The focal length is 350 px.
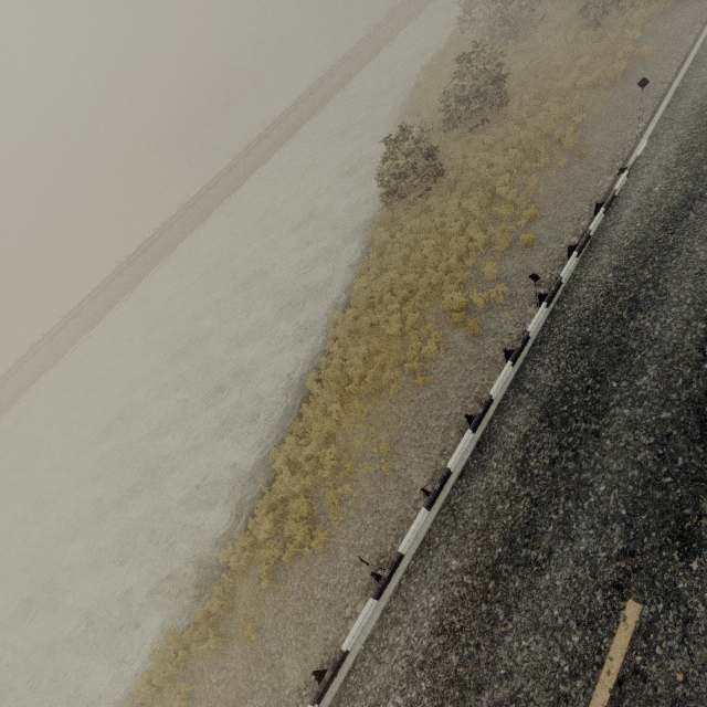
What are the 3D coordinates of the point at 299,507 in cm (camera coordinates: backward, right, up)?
(-976, -148, -425)

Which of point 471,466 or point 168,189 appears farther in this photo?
point 168,189

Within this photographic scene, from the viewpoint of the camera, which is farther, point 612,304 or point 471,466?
point 612,304

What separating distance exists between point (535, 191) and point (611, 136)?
133 inches

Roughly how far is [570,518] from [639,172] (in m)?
11.0

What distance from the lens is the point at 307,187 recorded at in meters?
24.5

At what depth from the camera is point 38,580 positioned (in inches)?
554

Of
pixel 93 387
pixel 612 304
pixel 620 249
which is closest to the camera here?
pixel 612 304

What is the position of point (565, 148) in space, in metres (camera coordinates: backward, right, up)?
(-13.60, 8.14, 7.88)

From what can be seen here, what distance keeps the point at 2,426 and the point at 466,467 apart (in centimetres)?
3206

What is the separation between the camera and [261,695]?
305 inches

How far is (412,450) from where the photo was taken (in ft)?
31.0

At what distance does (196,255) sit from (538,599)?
28059 millimetres

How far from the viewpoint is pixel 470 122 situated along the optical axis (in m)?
17.7

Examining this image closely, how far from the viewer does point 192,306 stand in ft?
71.9

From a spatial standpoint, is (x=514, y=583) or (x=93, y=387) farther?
(x=93, y=387)

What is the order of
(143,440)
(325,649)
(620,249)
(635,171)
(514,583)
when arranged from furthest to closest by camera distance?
(143,440) > (635,171) > (620,249) > (325,649) > (514,583)

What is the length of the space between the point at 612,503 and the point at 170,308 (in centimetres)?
2447

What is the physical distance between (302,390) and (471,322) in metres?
6.36

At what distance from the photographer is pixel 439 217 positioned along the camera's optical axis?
15.0 meters

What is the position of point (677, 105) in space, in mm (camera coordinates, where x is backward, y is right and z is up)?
(-12133, 11128, 8512)

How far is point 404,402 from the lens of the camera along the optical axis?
1042 centimetres

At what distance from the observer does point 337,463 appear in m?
10.1
